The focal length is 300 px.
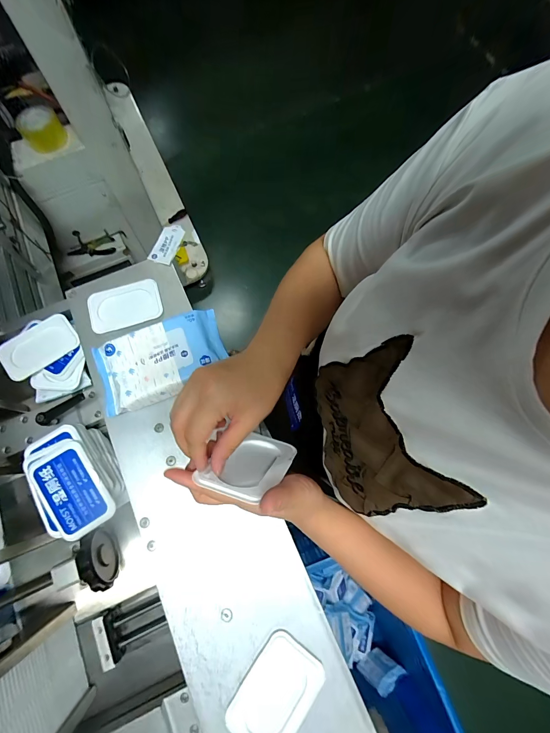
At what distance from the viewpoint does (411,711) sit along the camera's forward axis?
2.821ft

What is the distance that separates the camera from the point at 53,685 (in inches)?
12.40

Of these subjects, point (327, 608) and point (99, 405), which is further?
point (327, 608)

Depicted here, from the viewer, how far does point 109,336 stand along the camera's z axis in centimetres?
44.4

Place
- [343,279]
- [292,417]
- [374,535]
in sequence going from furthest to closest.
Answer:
1. [292,417]
2. [343,279]
3. [374,535]

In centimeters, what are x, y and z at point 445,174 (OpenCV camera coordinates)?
(11.7, -13.3, 21.8)

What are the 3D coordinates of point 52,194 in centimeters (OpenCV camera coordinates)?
(-62.6, -48.1, 79.5)

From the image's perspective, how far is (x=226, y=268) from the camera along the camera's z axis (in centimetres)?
158.0

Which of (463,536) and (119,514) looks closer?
(463,536)

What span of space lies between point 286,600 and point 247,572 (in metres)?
0.057

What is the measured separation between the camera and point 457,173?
21.1 cm

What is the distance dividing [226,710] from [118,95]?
2.514 meters

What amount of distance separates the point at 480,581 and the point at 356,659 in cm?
120.8

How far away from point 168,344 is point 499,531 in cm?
38.9

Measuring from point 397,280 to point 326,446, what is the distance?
0.171m

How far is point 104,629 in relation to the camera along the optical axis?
14.43 inches

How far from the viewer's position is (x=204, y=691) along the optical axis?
331mm

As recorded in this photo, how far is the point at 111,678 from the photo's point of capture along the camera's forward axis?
1.237 feet

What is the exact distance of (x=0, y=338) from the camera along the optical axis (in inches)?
17.93

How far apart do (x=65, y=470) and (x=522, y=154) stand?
511 millimetres

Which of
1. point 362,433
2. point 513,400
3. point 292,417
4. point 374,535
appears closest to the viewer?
point 513,400

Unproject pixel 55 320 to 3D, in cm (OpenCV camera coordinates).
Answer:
(-36.3, -7.6, 46.3)

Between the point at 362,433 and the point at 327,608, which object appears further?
the point at 327,608
